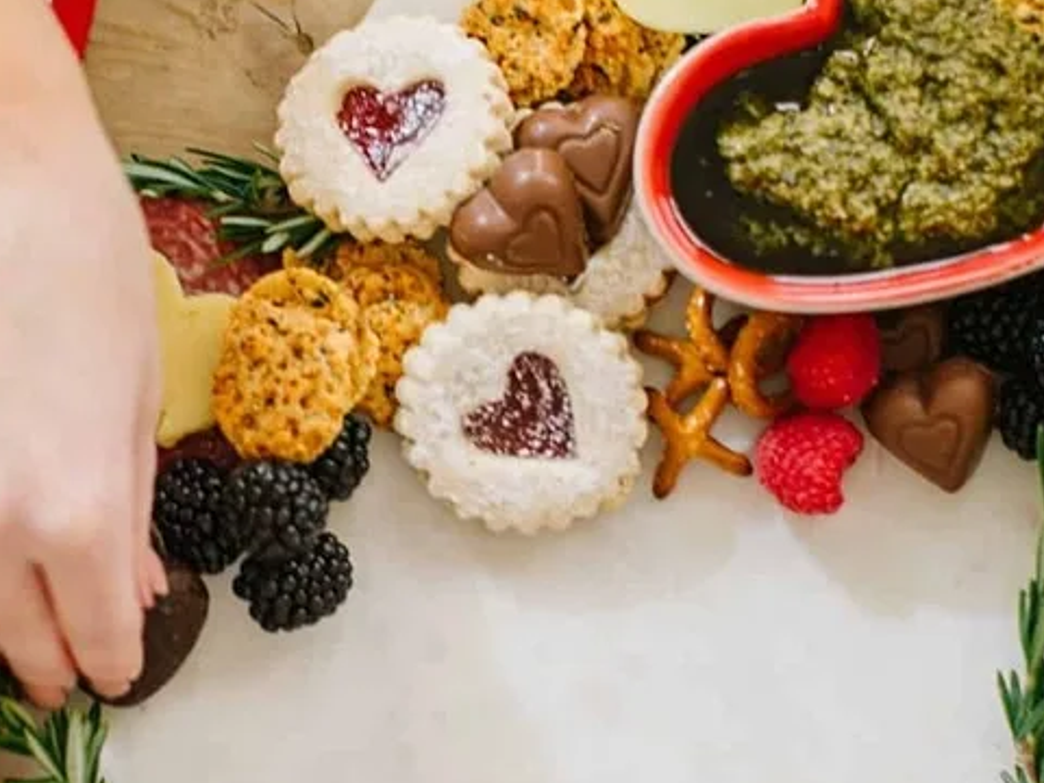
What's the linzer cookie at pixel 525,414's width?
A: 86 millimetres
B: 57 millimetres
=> B: 57 millimetres
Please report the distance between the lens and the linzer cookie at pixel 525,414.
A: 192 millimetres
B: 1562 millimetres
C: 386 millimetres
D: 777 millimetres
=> D: 777 millimetres
